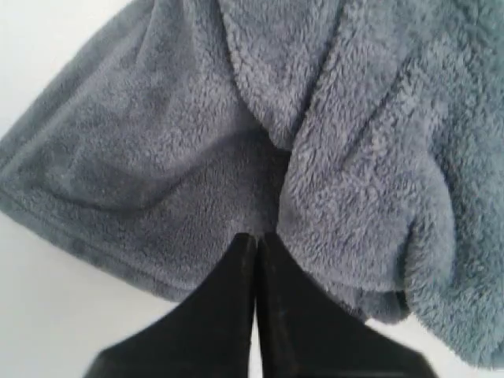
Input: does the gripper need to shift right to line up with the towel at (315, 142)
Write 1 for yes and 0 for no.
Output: 1
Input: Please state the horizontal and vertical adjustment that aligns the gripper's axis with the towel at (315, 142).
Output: It's 2.6 centimeters to the right and 2.9 centimeters up.
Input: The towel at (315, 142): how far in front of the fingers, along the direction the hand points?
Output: The towel at (315, 142): 5.6 centimeters.
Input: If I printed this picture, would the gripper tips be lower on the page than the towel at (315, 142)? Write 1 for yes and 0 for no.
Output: 1.
